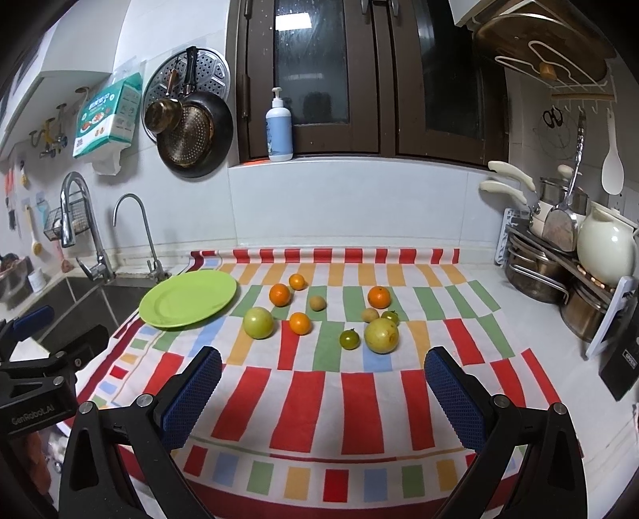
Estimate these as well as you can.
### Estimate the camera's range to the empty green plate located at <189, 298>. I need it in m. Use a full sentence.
The empty green plate located at <189, 298> is at a depth of 0.459m.

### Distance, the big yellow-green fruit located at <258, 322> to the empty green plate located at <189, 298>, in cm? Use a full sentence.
The real-world distance between the big yellow-green fruit located at <258, 322> and the empty green plate located at <189, 298> is approximately 21.5cm.

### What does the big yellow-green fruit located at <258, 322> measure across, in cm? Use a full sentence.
The true width of the big yellow-green fruit located at <258, 322> is 5.2cm.

